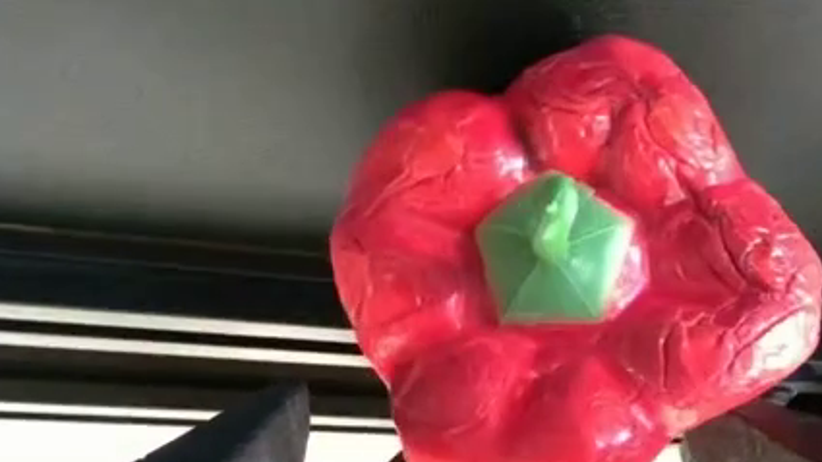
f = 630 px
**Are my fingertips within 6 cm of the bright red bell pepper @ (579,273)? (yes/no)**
yes

